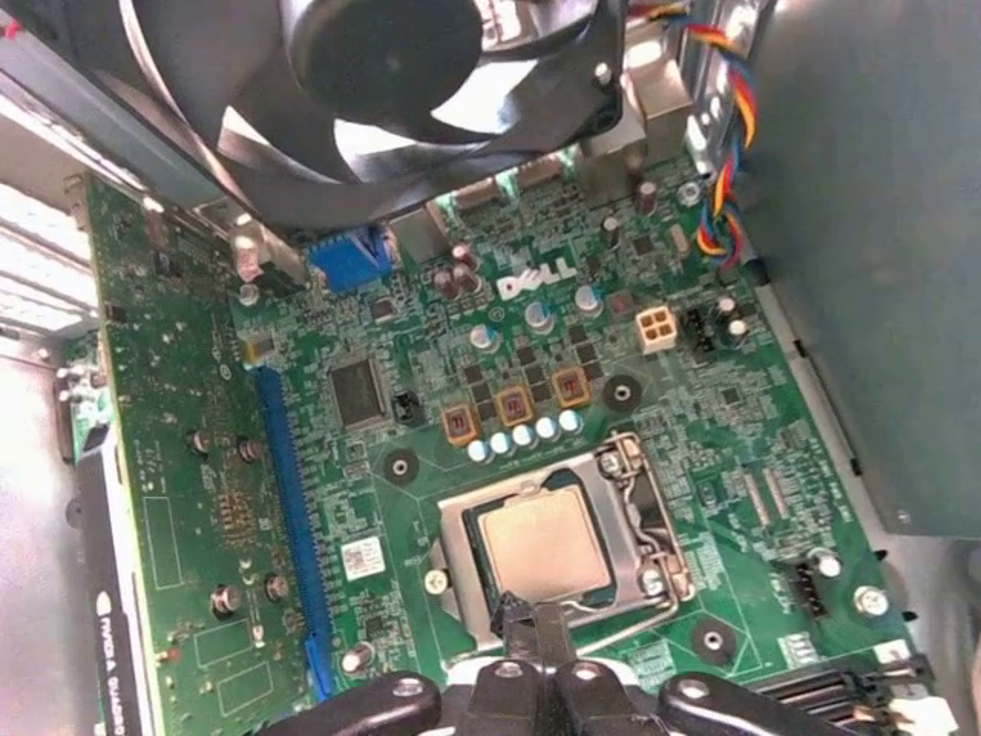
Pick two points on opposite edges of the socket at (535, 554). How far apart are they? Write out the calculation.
Real size ≈ 6.8 cm
Edge pixels: (453, 582), (665, 512)
Size in pixels = √((665 − 453)² + (582 − 512)²) = 223 px
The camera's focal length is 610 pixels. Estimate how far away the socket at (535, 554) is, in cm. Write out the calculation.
Depth = focal length × real size / size in pixels = 610 × 6.8 / 223 = 18.6 cm
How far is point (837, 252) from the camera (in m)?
0.154
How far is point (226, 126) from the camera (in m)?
0.129
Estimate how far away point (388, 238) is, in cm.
22.1
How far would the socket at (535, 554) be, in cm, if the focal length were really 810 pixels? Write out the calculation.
Depth = focal length × real size / size in pixels = 810 × 6.8 / 223 = 24.7 cm
